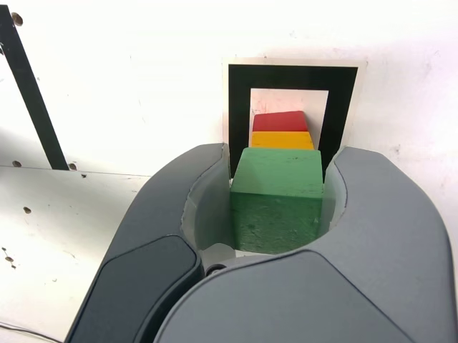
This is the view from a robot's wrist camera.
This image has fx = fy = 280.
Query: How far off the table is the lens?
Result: ~22.6 cm
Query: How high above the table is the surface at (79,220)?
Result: ~0.0 cm
